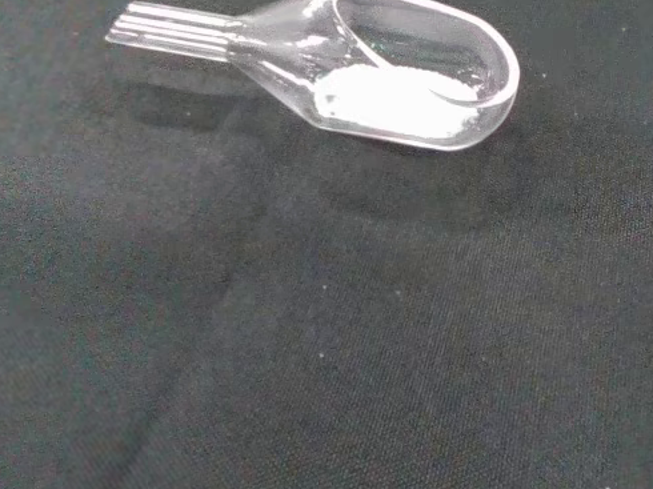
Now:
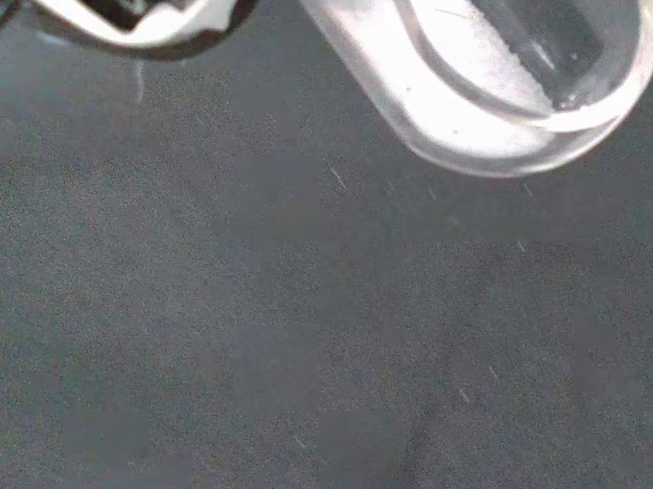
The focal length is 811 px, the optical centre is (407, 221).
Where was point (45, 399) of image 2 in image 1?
out of view
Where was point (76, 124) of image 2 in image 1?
out of view
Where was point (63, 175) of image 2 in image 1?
out of view
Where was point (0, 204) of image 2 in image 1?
out of view
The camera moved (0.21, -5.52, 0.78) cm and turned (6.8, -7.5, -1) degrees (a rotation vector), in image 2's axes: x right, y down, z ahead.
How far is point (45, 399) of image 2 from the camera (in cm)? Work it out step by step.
Same point in image 1: out of view, so can't triangulate
Depth by eye ≈ 23.1 cm
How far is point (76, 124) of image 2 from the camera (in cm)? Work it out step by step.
Same point in image 1: out of view, so can't triangulate
Depth by eye ≈ 33.2 cm
